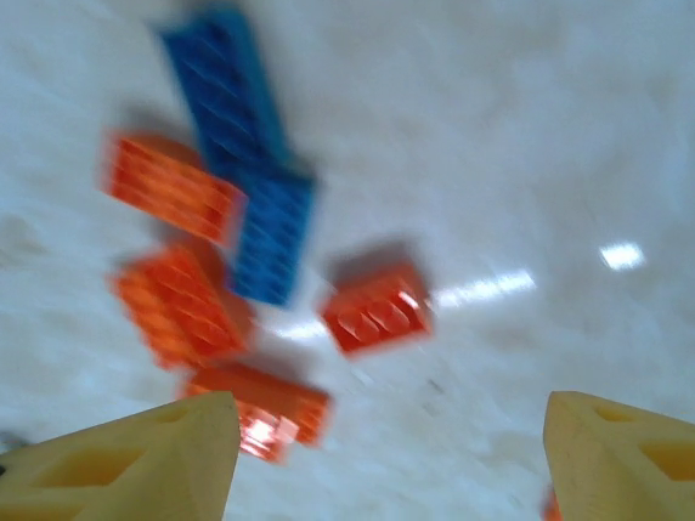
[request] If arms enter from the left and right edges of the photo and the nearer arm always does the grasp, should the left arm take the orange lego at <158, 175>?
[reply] yes
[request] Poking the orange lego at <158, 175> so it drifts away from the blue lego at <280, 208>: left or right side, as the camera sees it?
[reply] right
